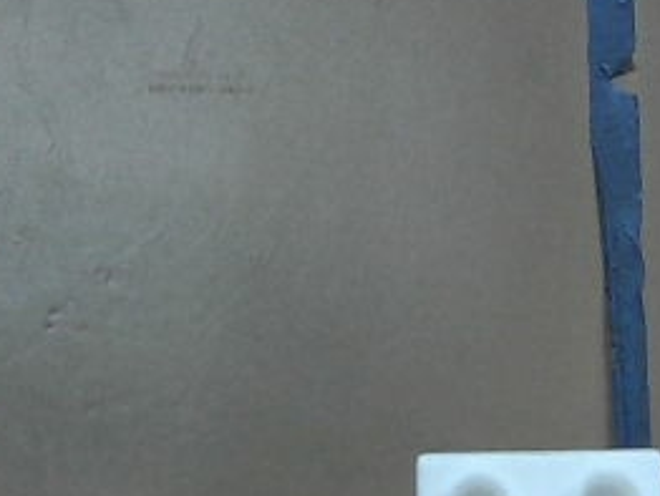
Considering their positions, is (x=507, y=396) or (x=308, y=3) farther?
(x=308, y=3)

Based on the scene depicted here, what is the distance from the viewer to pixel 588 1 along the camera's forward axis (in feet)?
0.784

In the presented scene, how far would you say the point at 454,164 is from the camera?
0.227m

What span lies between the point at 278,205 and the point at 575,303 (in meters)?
0.060

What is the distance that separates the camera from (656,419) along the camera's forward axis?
0.207 m

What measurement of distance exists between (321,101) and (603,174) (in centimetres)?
5.8

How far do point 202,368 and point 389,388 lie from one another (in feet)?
0.111

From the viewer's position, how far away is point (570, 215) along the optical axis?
222 millimetres

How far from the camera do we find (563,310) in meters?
0.215

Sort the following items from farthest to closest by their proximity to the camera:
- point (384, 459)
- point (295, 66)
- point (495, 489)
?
point (295, 66) → point (384, 459) → point (495, 489)

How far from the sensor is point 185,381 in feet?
0.703

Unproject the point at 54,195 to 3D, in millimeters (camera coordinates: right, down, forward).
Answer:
(-52, -10, 229)

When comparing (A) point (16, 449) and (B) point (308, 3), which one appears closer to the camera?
(A) point (16, 449)

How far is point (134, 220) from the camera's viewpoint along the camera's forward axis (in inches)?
8.90

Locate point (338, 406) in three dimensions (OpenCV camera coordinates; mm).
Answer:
(2, 28, 211)

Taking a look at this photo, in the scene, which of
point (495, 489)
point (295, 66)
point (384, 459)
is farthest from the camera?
point (295, 66)

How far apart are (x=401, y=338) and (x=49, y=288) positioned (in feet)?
0.215

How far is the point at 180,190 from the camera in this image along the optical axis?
0.228 m

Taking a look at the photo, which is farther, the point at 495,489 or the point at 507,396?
the point at 507,396

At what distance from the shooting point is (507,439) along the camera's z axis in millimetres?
207

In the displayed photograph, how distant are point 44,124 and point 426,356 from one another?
8.8cm

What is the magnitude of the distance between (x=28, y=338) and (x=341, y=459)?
0.199ft

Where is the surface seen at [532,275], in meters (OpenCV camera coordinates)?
(0.038, 0.005, 0.218)
